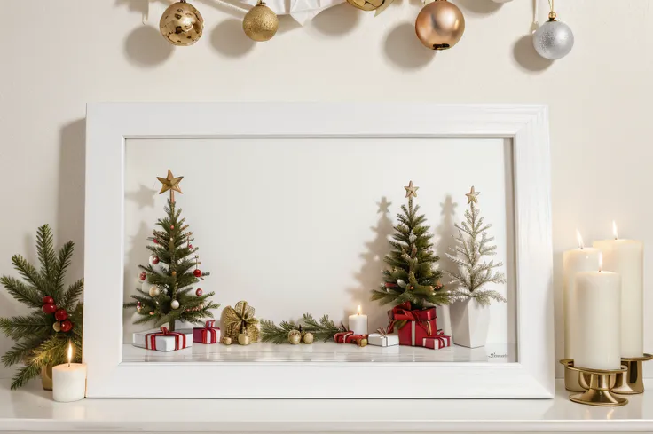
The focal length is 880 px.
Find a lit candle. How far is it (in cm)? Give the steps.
Pixel: (631, 288)
Opposite edges: (613, 222), (638, 355)
Size in the image = sqrt((638 - 613)^2 + (355 - 222)^2) = 135 px
True size ≈ 21.5 cm
Distance from the camera = focal length * true size / size in the image = 880 * 21.5 / 135 = 140.1 cm
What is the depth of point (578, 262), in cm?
139.2
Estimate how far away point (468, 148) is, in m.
1.425
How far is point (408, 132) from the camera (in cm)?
141.5
